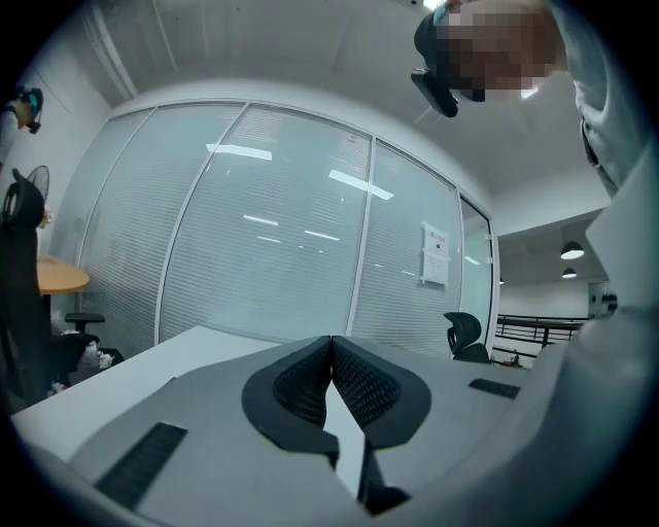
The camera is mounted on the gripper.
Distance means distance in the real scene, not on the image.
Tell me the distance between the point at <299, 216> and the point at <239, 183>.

0.450 meters.

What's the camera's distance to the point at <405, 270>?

1.117 meters.

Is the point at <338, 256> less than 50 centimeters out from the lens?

No.

